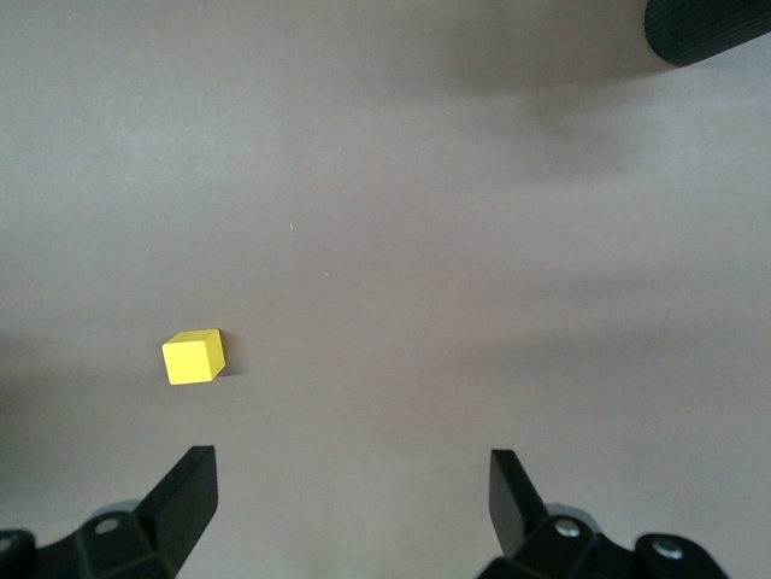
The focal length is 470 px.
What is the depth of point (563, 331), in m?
0.566
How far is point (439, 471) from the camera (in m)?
0.604
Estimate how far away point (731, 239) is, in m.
0.543
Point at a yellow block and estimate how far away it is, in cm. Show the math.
Pixel: (194, 356)
Edge pixels: (163, 360), (223, 353)
Size in pixels = sqrt((223 - 163)^2 + (360 - 353)^2) = 60 px
True size: about 6.6 cm
Distance from the camera = focal length * true size / size in pixels = 470 * 6.6 / 60 = 51.7 cm
